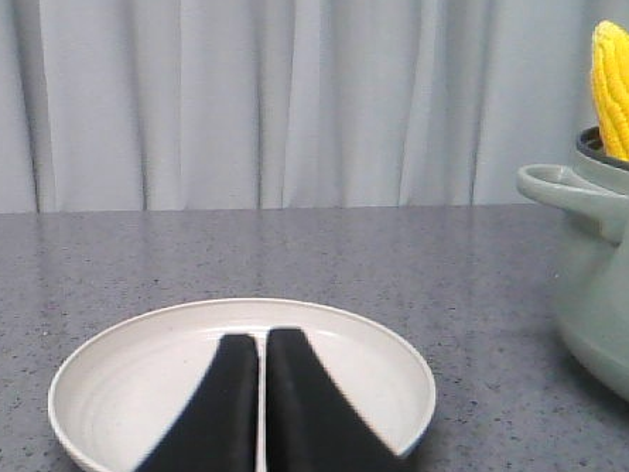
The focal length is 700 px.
Report the depth value at the spot at pixel (x=447, y=130). No need to be exact.
Answer: 78 centimeters
Report the depth value at the spot at pixel (x=21, y=188). No need to be exact.
Answer: 75 centimeters
Report the depth value at the spot at pixel (x=428, y=324). No need to be exact.
Answer: 50 centimeters
Report the depth value at the spot at pixel (x=86, y=92). No need to be exact.
Answer: 73 centimeters
Report the depth value at the spot at pixel (x=235, y=380). No need to be exact.
Answer: 10 centimeters
Report the depth value at the spot at pixel (x=397, y=51). No need to be exact.
Answer: 76 centimeters
